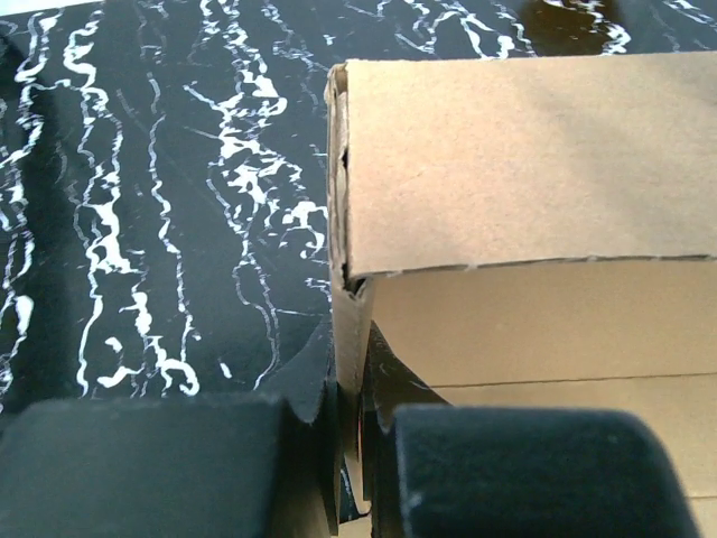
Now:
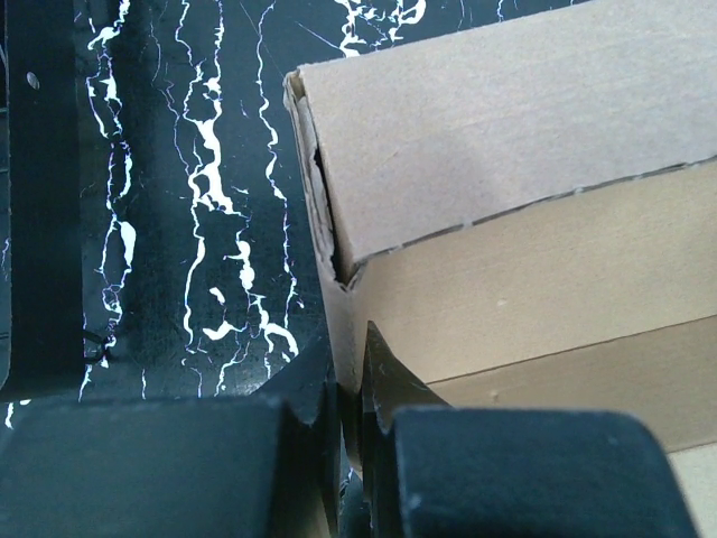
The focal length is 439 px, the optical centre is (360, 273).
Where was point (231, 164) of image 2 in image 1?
[128, 232]
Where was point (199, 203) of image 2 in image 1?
[97, 268]
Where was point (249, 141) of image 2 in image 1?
[144, 213]
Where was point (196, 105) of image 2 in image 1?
[96, 194]
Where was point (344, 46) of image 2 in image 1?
[223, 136]
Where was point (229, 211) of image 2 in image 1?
[125, 270]
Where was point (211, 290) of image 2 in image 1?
[106, 341]
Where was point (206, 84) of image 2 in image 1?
[105, 178]
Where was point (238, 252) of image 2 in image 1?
[133, 303]
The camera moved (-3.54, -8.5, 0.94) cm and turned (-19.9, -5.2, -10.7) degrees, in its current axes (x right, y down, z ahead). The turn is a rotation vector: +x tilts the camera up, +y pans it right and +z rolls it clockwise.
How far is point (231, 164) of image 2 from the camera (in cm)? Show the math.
Match in image 1: (128, 232)
Lens distortion: small
Corrected for the turn = (128, 232) rotated by (19.9, 5.2, 10.7) degrees = (181, 29)
Shift in y = 29 - 164 = -135 px
Pixels from centre = 29 - 273 = -244 px
Depth = (focal length × move down - pixels from centre × move ahead) / shift = (439 × (-8.5) - (-244) × 0.94) / (-135) = (-3731.5 - (-229.36)) / (-135) = -3502.14 / (-135) = 25.9 cm
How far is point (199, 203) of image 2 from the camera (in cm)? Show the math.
Match in image 1: (97, 268)
Lens distortion: small
Corrected for the turn = (97, 268) rotated by (19.9, 5.2, 10.7) degrees = (149, 65)
Shift in y = 65 - 203 = -138 px
Pixels from centre = 65 - 273 = -208 px
Depth = (focal length × move down - pixels from centre × move ahead) / shift = (439 × (-8.5) - (-208) × 0.94) / (-138) = (-3731.5 - (-195.52)) / (-138) = -3535.98 / (-138) = 25.6 cm
